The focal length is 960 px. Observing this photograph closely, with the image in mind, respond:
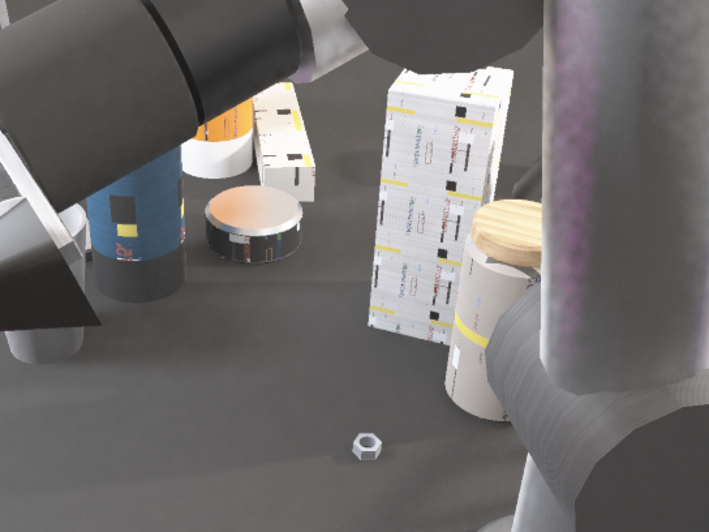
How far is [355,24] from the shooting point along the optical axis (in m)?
0.330

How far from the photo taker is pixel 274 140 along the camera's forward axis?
0.935 m

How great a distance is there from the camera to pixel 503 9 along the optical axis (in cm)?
34.1

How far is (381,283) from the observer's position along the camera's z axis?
2.387 feet

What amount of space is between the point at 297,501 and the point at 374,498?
0.048 metres

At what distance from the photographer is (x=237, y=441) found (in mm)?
635

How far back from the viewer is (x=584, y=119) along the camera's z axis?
1.093ft

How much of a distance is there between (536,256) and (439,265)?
120 mm

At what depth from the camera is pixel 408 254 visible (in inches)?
27.85

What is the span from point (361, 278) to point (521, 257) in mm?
235

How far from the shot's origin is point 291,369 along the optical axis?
702 mm

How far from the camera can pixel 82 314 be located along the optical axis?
283 millimetres

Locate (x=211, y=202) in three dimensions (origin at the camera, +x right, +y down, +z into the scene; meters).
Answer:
(-0.125, -0.055, 0.831)

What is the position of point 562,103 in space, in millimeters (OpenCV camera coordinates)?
(72, -56, 339)

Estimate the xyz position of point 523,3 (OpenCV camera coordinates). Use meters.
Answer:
(0.059, -0.092, 0.342)

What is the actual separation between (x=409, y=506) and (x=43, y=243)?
0.390 m
